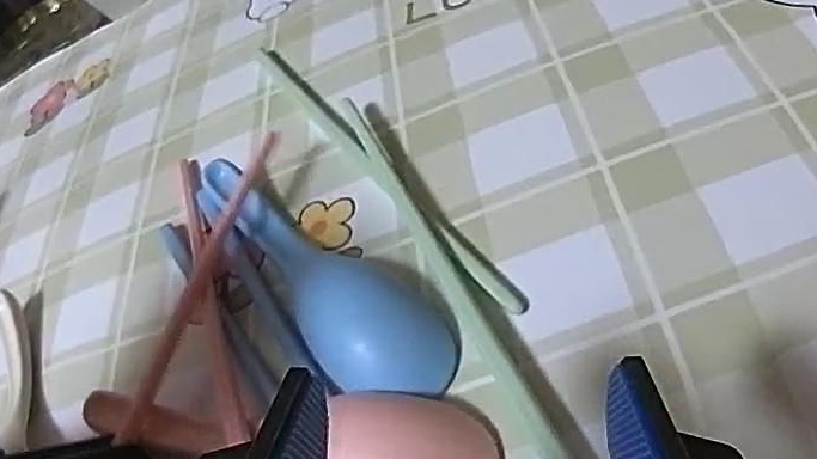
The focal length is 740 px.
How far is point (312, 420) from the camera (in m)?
0.105
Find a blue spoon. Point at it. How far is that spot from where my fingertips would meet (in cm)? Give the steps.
Where the fingertips would meet: at (467, 415), depth ≈ 12.9 cm
Blue spoon: at (377, 336), depth ≈ 20.6 cm
Forward = object depth − fingertip depth = 20.6 − 12.9 = 7.7 cm
Right of the fingertips ≈ -2.5 cm
Down from the fingertips ≈ -0.1 cm
Total distance = √(forward² + right² + down²) = √(7.7² + (-2.5)² + (-0.1)²) = 8.1 cm
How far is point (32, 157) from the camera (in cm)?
41.0
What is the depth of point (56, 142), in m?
0.408
